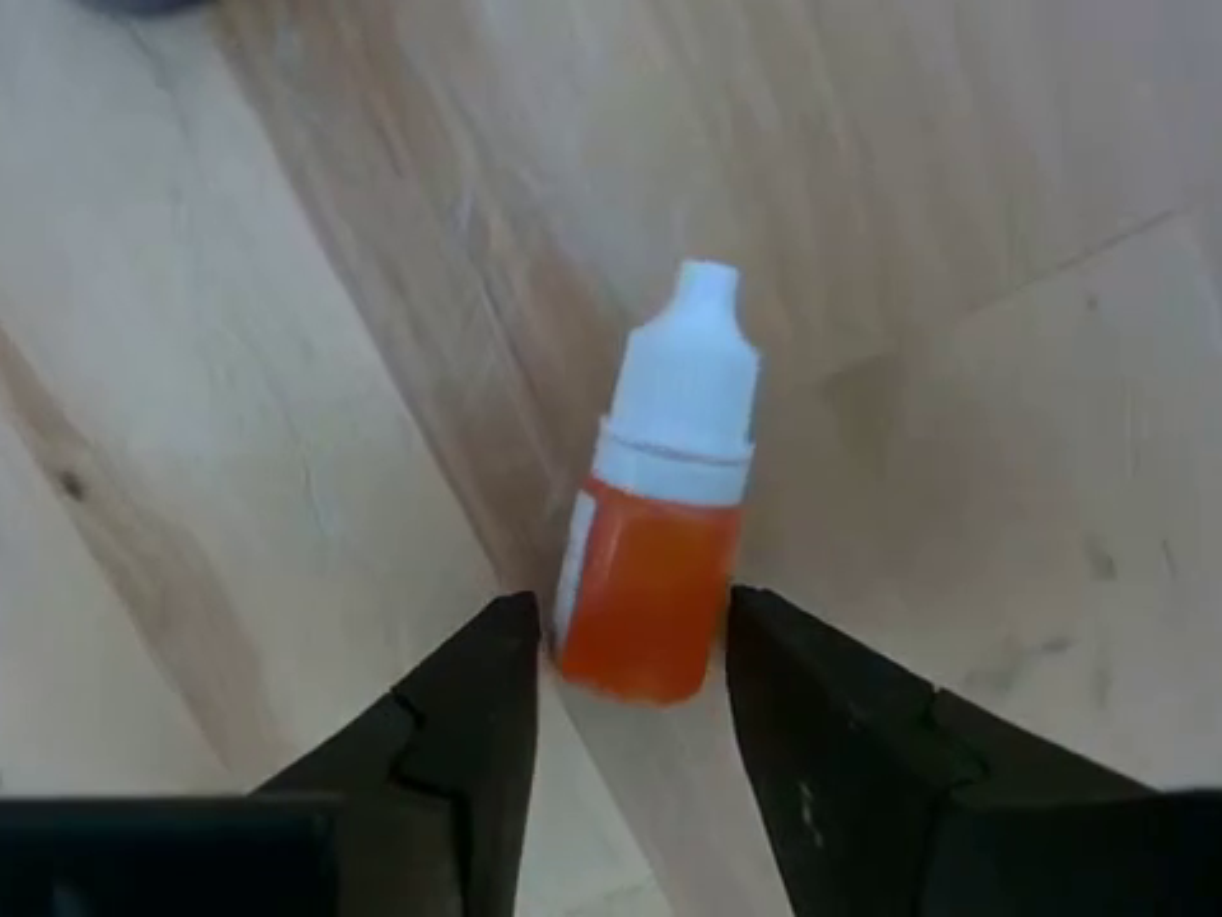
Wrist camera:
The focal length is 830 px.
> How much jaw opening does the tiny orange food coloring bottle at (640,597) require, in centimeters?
about 1.8 centimeters
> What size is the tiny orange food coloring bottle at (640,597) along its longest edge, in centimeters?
about 5.2 centimeters
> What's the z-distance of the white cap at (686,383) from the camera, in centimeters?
about 9.4 centimeters
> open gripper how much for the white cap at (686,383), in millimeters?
about 15 millimeters
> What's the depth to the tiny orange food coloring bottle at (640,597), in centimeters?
about 9.6 centimeters
